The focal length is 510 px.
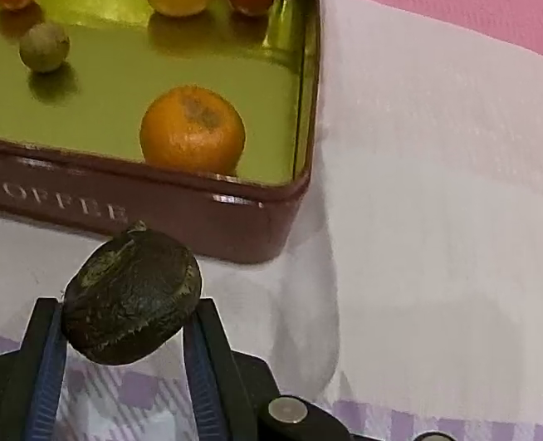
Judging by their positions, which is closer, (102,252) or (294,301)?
(102,252)

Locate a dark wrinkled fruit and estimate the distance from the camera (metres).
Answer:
(132, 296), 0.104 metres

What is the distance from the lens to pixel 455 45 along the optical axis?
300 millimetres

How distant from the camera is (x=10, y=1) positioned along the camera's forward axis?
0.792 ft

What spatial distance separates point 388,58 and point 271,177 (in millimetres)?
114

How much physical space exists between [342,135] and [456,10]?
165mm

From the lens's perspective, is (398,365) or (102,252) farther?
(398,365)

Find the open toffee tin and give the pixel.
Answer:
(76, 200)

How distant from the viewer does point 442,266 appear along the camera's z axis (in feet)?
0.715

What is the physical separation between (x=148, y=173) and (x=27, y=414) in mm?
98

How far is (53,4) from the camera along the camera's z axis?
261mm

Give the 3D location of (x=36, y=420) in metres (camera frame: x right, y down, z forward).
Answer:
(-0.038, 0.035, 0.076)

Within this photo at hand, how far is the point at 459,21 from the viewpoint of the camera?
1.040 feet

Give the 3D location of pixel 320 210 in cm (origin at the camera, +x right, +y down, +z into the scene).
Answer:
(2.1, -0.4, 21.5)

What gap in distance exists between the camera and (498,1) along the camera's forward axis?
0.342 meters

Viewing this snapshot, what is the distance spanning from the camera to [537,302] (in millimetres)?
218

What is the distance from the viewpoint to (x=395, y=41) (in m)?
0.289

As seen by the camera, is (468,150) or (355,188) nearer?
(355,188)

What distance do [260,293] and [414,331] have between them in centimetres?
6.6
